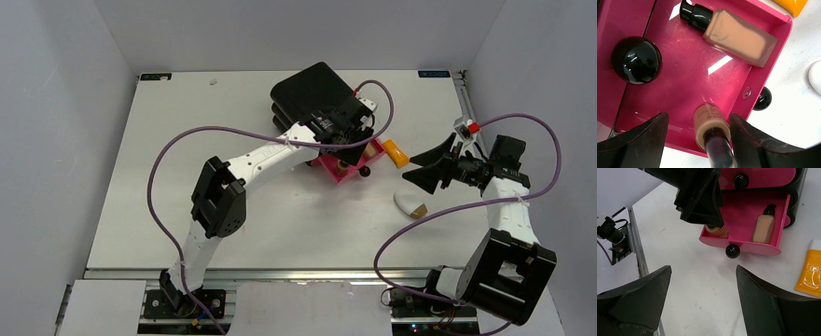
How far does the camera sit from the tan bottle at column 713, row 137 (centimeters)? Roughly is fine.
15
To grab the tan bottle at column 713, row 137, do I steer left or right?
right
